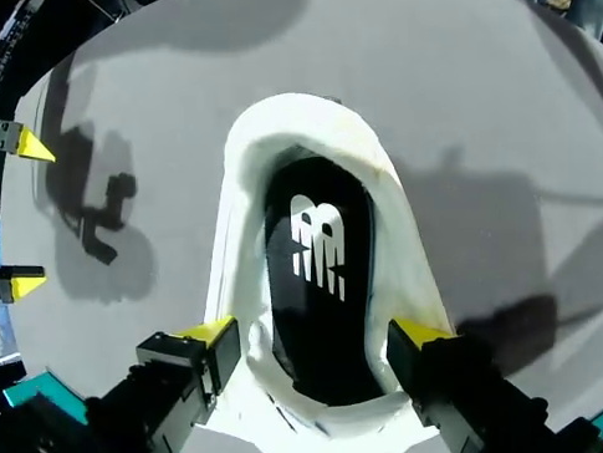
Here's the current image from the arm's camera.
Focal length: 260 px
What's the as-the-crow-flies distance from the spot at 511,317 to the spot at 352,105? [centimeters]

22.1

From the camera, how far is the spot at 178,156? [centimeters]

20.7

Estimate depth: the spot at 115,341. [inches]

8.9

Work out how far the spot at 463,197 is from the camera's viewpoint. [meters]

0.169

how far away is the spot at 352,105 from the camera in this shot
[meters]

0.183

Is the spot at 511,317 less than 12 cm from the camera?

No

